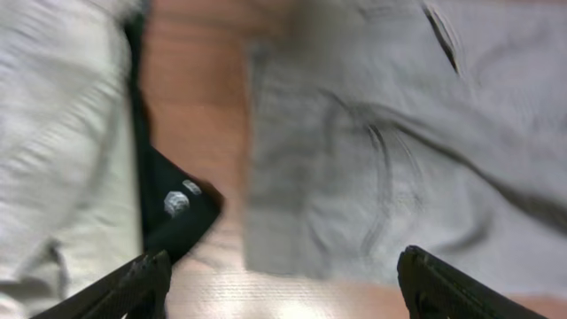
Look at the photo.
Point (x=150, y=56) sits 24.3 centimeters from the camera.
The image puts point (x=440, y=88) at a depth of 26.6 centimeters.
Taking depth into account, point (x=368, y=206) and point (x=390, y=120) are 8.4 centimeters apart.
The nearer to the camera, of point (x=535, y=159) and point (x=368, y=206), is point (x=368, y=206).
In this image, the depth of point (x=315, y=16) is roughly 25.5 centimeters.
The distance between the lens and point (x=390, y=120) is 26.0 centimeters.
